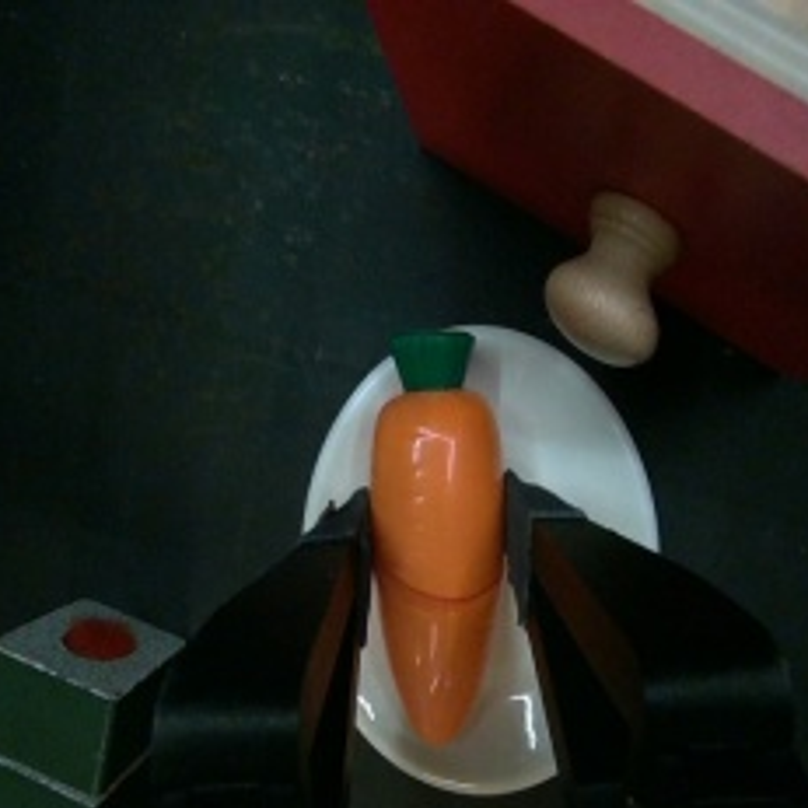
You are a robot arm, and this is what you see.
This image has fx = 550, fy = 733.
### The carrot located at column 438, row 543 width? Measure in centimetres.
3.0 centimetres or so.

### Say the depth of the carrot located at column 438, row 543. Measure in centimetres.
It's 12.4 centimetres away.

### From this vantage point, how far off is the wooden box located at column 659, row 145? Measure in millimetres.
Roughly 75 millimetres from the viewpoint.

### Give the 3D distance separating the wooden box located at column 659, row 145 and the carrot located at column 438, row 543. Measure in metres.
Straight line: 0.074 metres.

